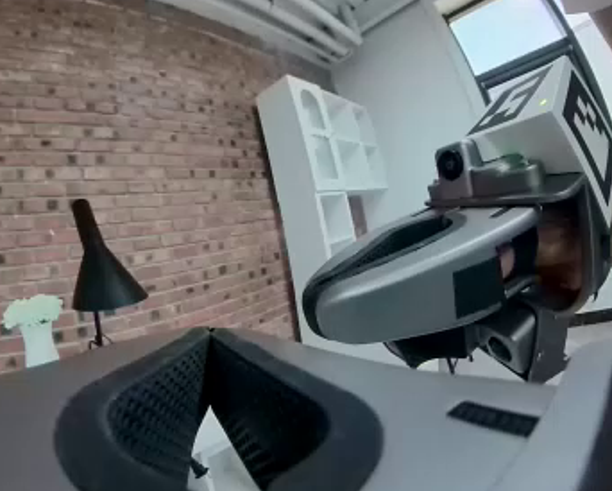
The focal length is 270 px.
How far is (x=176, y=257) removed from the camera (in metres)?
1.059

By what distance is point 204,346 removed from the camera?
103 mm

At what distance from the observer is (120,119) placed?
866 mm

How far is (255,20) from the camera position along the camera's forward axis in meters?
1.483

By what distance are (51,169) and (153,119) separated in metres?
0.523

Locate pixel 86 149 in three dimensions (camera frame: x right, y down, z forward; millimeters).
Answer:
(-819, -353, 754)

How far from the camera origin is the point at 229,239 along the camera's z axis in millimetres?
1302

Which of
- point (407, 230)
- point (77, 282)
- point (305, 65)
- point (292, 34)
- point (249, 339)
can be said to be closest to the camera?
point (249, 339)

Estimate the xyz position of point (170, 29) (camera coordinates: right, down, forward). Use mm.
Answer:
(-677, -1221, 1086)

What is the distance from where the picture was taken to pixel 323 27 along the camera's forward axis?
1.941 m

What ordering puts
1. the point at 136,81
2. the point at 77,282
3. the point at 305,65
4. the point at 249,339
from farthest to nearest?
1. the point at 305,65
2. the point at 136,81
3. the point at 77,282
4. the point at 249,339

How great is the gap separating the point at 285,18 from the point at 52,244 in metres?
2.002

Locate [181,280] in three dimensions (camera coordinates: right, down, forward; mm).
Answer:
(-513, 164, 1074)

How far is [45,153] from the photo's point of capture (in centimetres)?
62.4

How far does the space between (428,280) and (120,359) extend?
0.108 meters

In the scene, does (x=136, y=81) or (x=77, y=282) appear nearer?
(x=77, y=282)

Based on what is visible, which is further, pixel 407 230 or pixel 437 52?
pixel 437 52

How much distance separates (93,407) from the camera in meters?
0.045

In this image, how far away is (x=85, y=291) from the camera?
1.191 feet

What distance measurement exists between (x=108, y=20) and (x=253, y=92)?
0.979 metres

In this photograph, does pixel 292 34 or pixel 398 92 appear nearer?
pixel 292 34

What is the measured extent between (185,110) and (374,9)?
2.168m

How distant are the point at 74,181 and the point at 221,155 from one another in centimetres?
75.3
